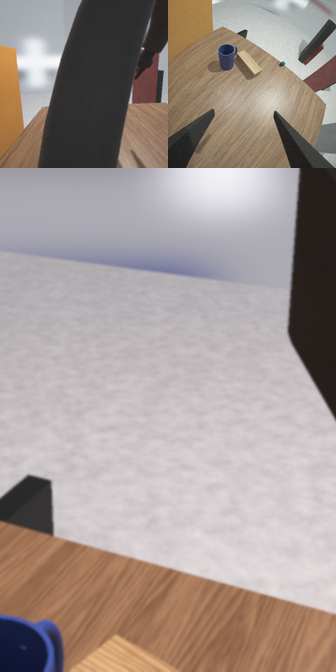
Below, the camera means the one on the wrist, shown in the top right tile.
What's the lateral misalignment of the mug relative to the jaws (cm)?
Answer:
8.8 cm left
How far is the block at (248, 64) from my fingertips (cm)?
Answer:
approximately 32.4 cm
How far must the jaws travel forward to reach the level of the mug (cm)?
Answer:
approximately 25.5 cm
